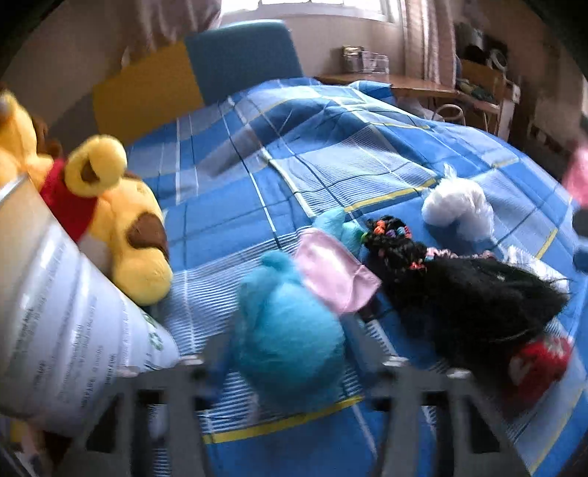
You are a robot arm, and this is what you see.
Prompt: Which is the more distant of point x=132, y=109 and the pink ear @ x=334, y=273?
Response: Probably point x=132, y=109.

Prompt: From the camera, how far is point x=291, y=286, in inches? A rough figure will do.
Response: Roughly 4 inches.

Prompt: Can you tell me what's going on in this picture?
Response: Your gripper is over a bed with a blue plaid cover, where a turquoise soft toy and several other items are lying, with a table by a window in the background.

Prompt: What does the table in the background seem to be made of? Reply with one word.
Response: Wood

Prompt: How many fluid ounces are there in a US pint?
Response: There are 16 US fluid ounces in a US pint.

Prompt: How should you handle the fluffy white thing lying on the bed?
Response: Grip it gently and lift it slowly, so you don't pull on its soft material.

